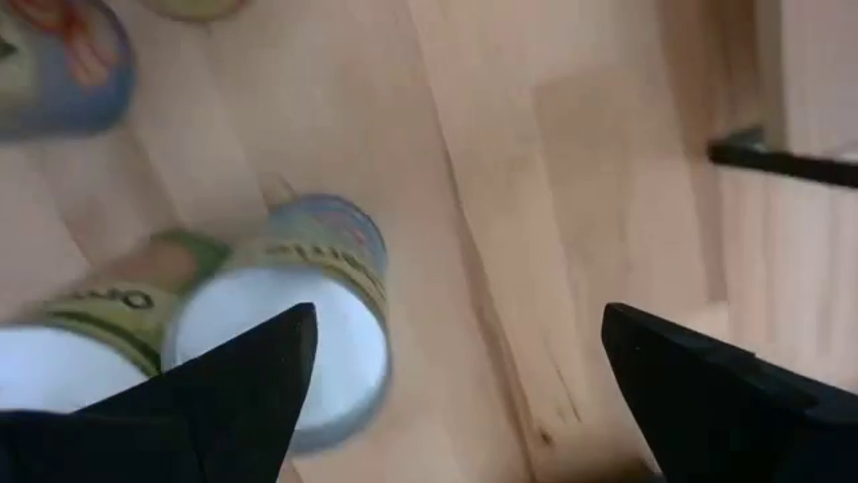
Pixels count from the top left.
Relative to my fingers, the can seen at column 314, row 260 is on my left.
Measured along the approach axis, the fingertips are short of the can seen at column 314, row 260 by 2.8 centimeters.
